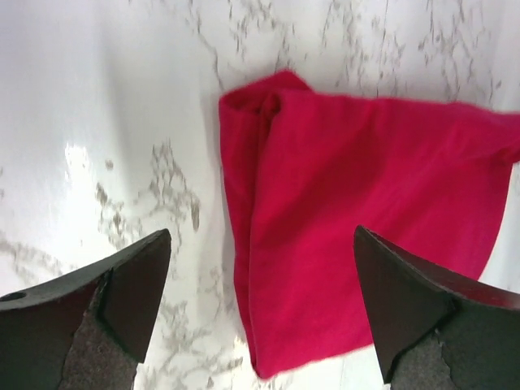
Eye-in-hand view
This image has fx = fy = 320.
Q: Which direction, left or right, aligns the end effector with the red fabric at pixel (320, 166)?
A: right
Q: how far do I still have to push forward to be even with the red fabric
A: 5.6 cm
